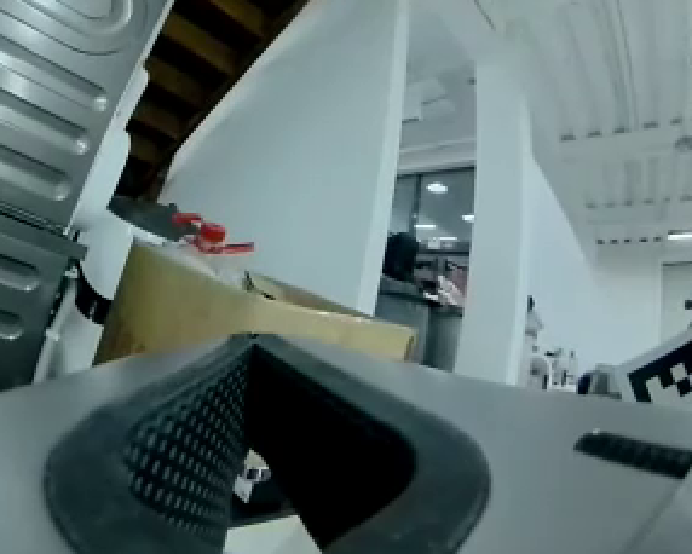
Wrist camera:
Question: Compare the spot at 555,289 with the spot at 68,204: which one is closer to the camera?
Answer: the spot at 68,204

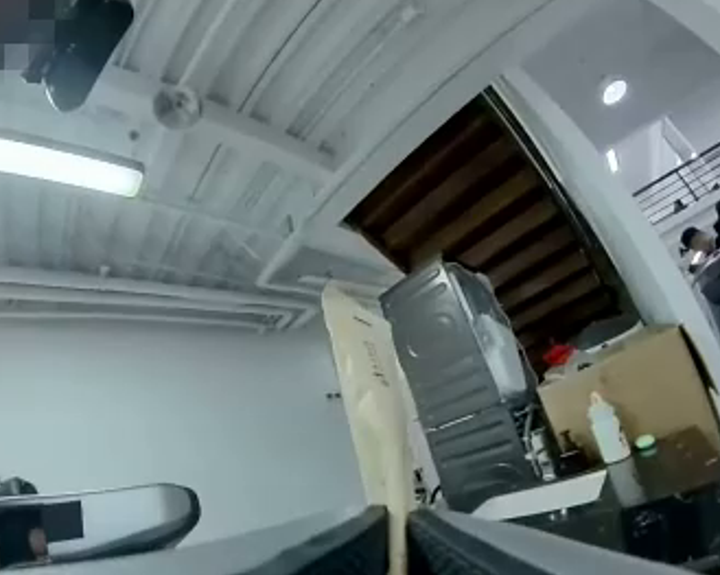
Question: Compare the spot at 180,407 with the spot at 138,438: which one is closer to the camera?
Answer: the spot at 138,438

